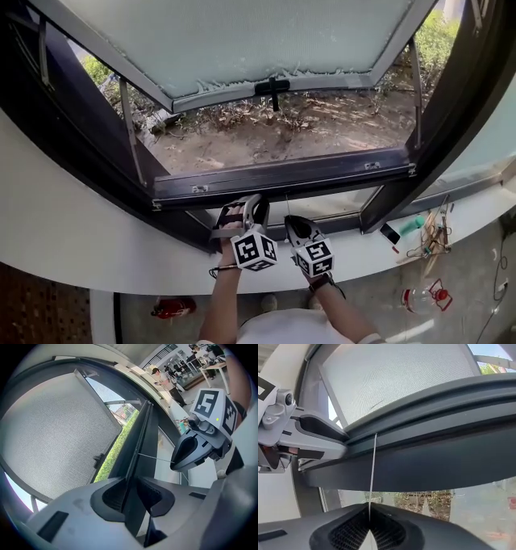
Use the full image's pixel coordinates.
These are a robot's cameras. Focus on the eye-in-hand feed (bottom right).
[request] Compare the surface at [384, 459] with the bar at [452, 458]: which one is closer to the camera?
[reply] bar at [452, 458]
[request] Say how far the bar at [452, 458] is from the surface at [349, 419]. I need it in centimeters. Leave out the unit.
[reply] 60.1
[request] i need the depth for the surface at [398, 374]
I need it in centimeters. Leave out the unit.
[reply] 41.5
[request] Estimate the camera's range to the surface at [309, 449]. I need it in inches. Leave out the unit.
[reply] 3.7
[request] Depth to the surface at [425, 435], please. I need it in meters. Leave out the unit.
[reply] 0.108
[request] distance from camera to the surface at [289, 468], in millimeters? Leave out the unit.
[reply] 288
